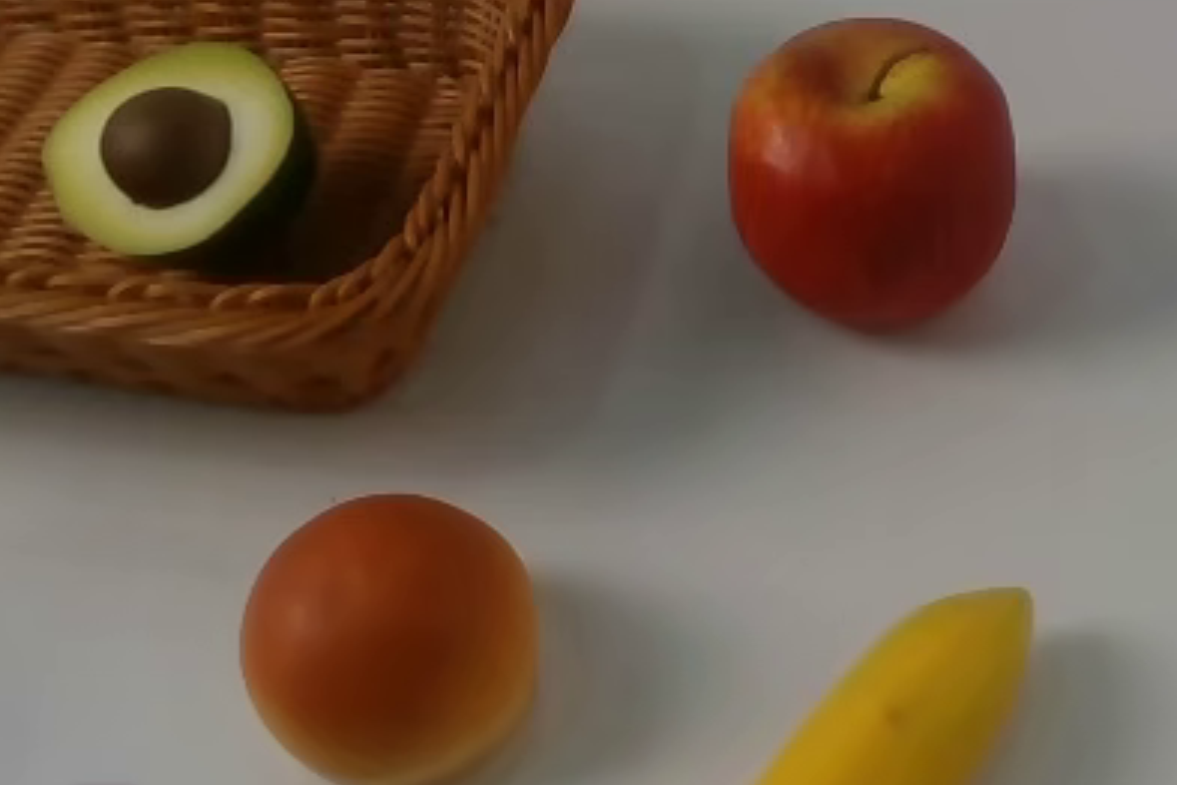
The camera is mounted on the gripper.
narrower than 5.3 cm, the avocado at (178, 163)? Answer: nope
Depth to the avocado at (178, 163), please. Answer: 500 mm
